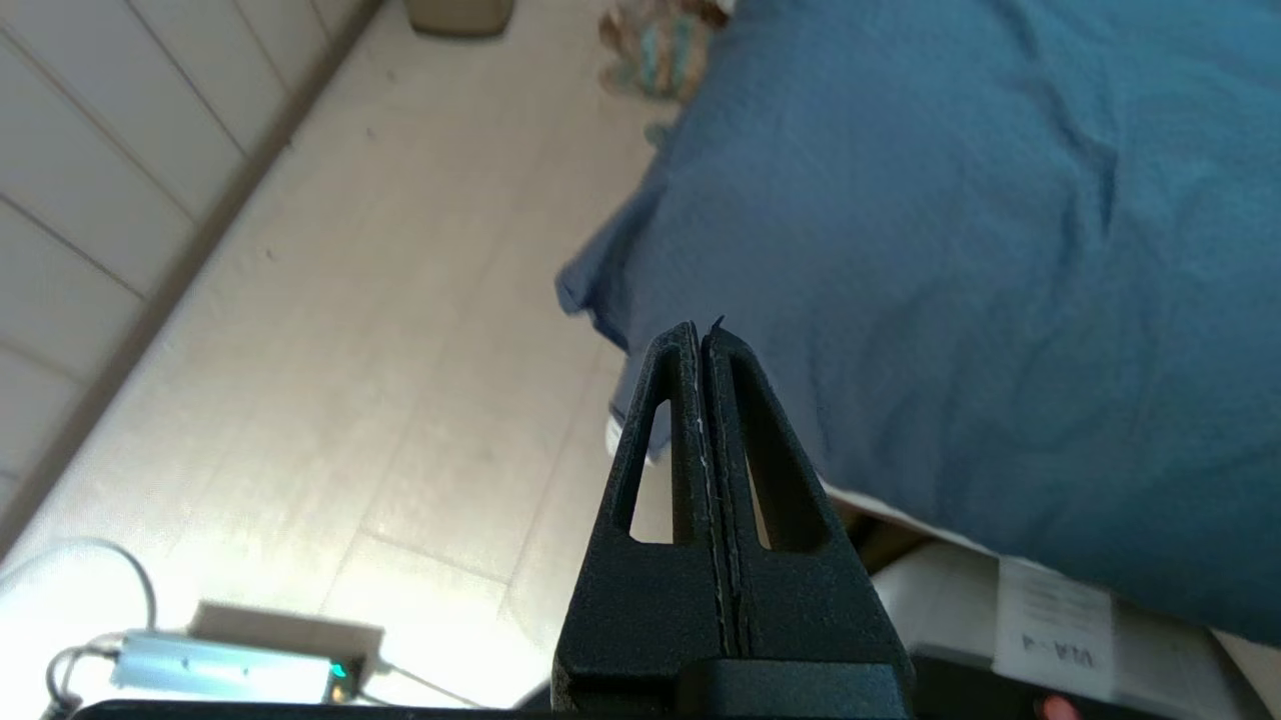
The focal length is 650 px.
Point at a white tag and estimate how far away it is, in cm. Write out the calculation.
Position in the image: (1056, 656)
Edge pixels: (997, 615), (1113, 643)
Size in pixels = sqrt((1113 - 997)^2 + (643 - 615)^2) = 119 px
Real size ≈ 10.6 cm
Distance from the camera = focal length * real size / size in pixels = 650 * 10.6 / 119 = 57.9 cm
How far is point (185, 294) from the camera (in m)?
0.978
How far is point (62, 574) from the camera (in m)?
0.840
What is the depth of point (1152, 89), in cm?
35.2
